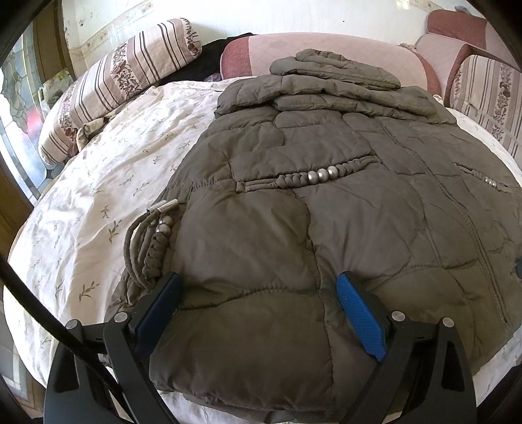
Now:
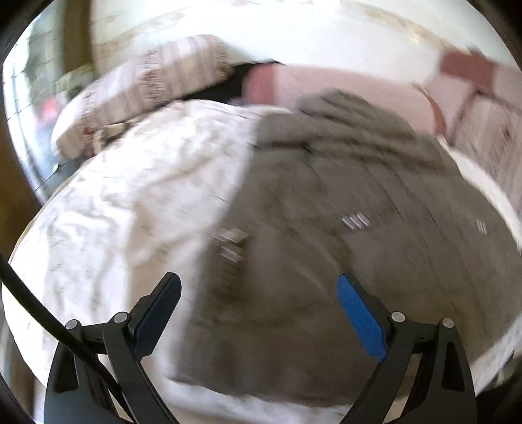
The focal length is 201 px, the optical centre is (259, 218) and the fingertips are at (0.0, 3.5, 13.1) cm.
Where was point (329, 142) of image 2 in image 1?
[298, 97]
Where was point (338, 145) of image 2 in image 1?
[308, 99]
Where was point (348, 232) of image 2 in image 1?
[314, 191]
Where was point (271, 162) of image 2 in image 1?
[229, 124]
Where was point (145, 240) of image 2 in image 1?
[100, 223]
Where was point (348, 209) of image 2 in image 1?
[316, 164]
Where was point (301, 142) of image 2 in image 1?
[267, 101]
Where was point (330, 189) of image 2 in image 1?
[294, 144]
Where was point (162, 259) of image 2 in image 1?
[111, 239]
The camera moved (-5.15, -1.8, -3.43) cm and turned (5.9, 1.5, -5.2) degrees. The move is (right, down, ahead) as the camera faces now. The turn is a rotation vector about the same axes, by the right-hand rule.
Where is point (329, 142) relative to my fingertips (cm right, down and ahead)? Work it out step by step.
In image 1: (298, 97)
Lens distortion: significant, but it mostly cancels in the depth
Without the rotation = (298, 97) rotated by (-5.9, -1.5, 5.2) degrees = (300, 128)
Shift in x = 300 - 329 = -29 px
Pixels from centre = 300 - 259 = 41 px
Depth = (focal length * move right - pixels from centre * move ahead) / shift = (201 * (-5.15) - 41 * (-3.43)) / (-29) = (-1035.15 - (-140.63)) / (-29) = -894.52 / (-29) = 30.8 cm
Right of the camera: about 11.8 cm
Down from the camera: about -12.8 cm
Offset = (right, down, depth) - fingertips = (11.8, -12.8, 30.8) - (0.0, 3.5, 13.1) = (11.8, -16.3, 17.7) cm
Between the fingers? no
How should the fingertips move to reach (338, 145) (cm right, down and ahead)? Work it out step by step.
In image 1: (308, 99)
Lens distortion: significant, but it mostly cancels in the depth
Without the rotation = (308, 99) rotated by (-5.9, -1.5, 5.2) degrees = (309, 130)
Shift in x = 309 - 338 = -29 px
Pixels from centre = 309 - 259 = 50 px
Depth = (focal length * move right - pixels from centre * move ahead) / shift = (201 * (-5.15) - 50 * (-3.43)) / (-29) = (-1035.15 - (-171.5)) / (-29) = -863.65 / (-29) = 29.8 cm
Right of the camera: about 12.9 cm
Down from the camera: about -12.0 cm
Offset = (right, down, depth) - fingertips = (12.9, -12.0, 29.8) - (0.0, 3.5, 13.1) = (12.9, -15.5, 16.7) cm
Between the fingers? no
